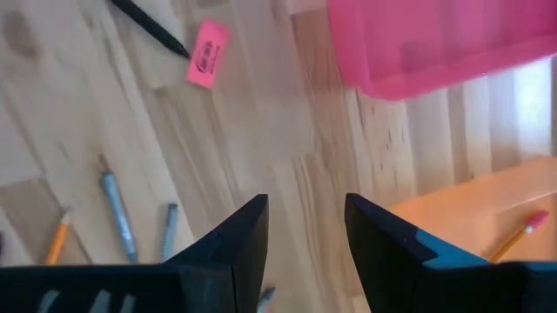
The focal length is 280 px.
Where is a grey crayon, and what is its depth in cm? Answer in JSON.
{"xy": [109, 177], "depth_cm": 23.1}
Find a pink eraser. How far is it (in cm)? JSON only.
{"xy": [213, 37], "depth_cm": 22.0}
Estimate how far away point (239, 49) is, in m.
0.228
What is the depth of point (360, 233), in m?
0.090
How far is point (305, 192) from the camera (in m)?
0.267
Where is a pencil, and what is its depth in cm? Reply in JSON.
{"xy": [61, 235], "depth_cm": 23.3}
